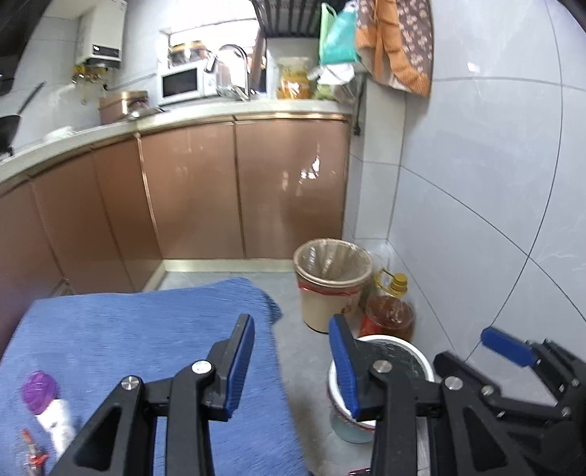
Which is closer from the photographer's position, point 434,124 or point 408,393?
point 408,393

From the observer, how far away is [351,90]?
69.7 centimetres

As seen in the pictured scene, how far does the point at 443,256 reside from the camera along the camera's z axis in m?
0.545

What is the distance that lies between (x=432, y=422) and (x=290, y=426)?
21.8 centimetres

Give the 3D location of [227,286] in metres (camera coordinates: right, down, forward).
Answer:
(-0.116, 0.084, 0.414)

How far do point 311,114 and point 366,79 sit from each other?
10.69 inches

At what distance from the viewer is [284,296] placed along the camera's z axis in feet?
3.522

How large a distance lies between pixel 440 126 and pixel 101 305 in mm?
872

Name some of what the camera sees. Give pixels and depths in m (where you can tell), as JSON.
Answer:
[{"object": "blue cloth", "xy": [135, 347], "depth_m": 0.285}, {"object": "purple cap", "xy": [39, 390]}, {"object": "microwave", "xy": [181, 83], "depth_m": 1.184}, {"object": "bench", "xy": [255, 107], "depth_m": 0.843}]

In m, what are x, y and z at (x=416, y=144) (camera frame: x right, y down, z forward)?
(0.379, -0.297, 0.656)

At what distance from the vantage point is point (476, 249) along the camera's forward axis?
413 mm

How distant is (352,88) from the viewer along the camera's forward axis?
2.255 ft

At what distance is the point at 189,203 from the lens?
3.358 ft

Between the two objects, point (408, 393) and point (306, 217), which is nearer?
point (408, 393)

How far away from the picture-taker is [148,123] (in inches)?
32.63

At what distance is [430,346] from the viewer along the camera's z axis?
56.0 centimetres

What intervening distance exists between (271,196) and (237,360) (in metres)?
0.975

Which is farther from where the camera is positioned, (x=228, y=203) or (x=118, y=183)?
(x=228, y=203)
